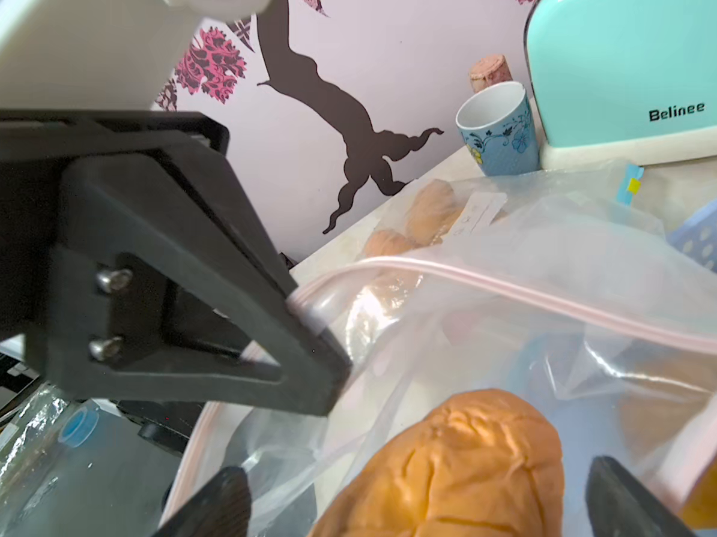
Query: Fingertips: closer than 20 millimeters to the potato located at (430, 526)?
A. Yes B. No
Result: A.
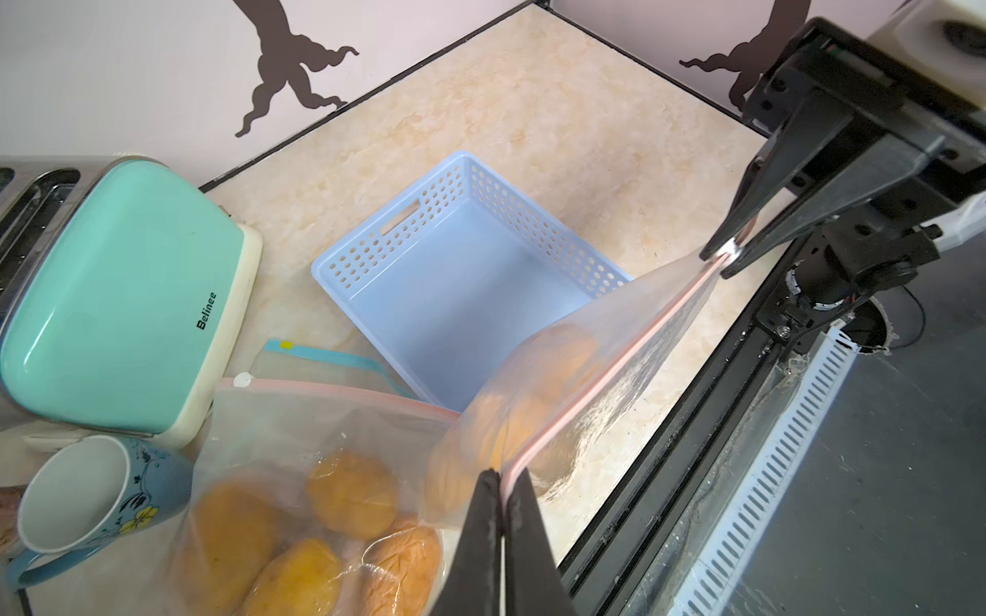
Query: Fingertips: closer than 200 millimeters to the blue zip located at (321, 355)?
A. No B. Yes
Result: A.
